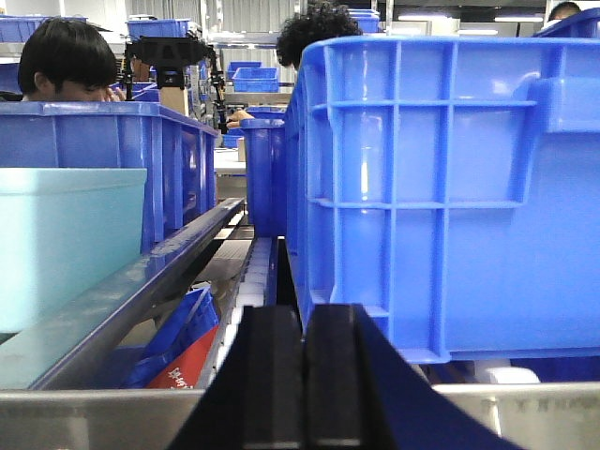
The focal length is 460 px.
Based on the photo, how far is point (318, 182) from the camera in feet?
0.86

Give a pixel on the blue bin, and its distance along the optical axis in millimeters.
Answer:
[66,239], 320 millimeters

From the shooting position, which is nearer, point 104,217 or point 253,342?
point 253,342

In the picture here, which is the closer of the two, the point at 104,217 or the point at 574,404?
the point at 574,404

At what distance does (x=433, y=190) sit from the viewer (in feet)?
0.79

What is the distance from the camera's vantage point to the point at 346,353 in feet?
0.30

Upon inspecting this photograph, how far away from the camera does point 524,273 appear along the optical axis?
253 mm

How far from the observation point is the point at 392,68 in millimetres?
225

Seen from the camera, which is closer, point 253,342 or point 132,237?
point 253,342

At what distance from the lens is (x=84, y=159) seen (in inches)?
19.68

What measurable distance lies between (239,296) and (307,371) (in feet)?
1.16

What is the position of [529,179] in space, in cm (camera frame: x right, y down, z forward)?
(11.6, -1.5, 23.9)

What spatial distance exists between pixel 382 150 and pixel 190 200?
0.51 m

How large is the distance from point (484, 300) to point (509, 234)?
0.124 feet

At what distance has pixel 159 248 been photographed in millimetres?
473

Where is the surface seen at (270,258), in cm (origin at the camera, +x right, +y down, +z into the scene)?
(-3.5, 5.8, 55.5)

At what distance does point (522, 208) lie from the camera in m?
0.24
